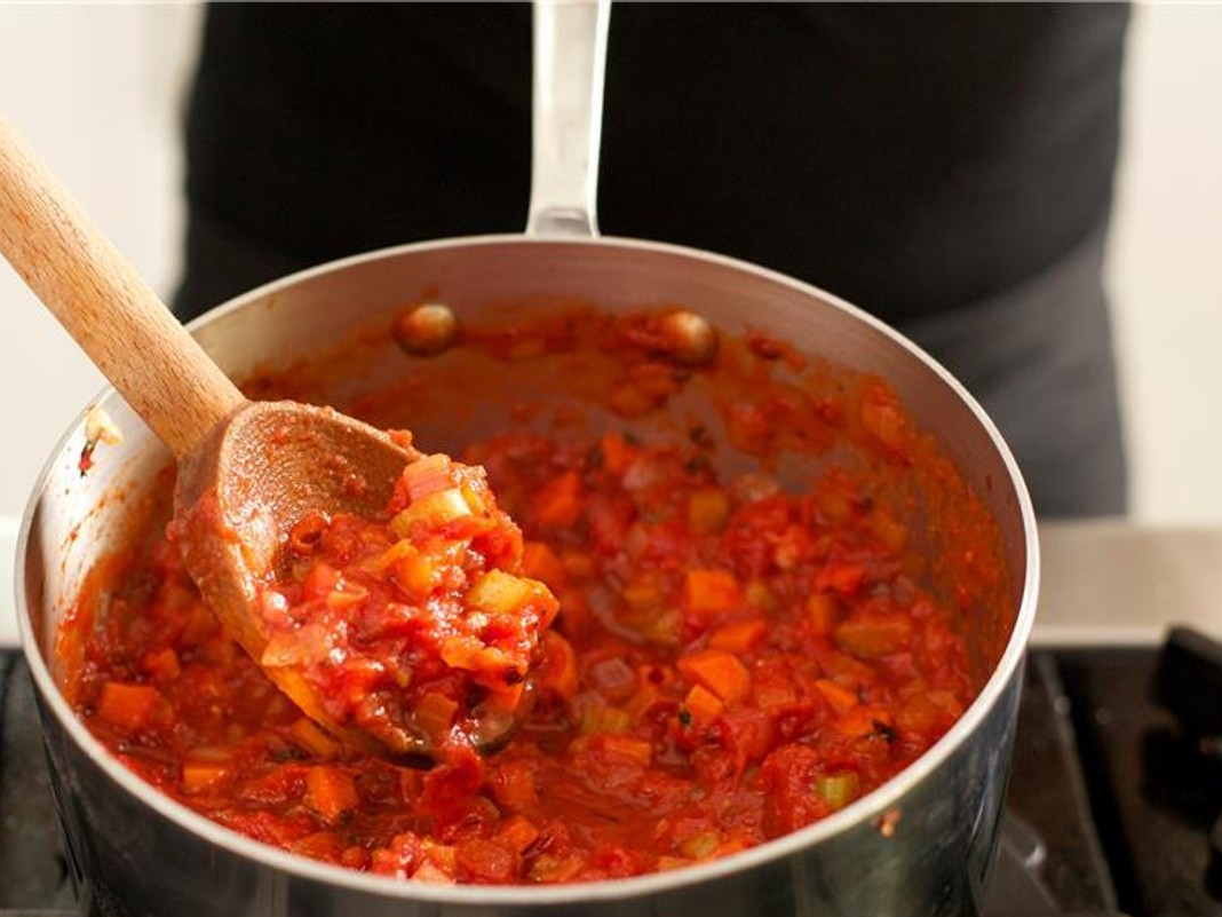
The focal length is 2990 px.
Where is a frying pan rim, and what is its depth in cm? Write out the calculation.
Position in the image: (611, 886)
Edges: (31, 676), (1038, 587)
Size in the image = √((1038 - 31)² + (676 - 587)²) = 1011 px
Physical size ≈ 20.0 cm
Depth = focal length · physical size / size in the image = 2990 · 20.0 / 1011 = 59.1 cm
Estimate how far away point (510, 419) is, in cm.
83.6
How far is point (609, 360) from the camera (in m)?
0.81
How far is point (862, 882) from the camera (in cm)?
60.0
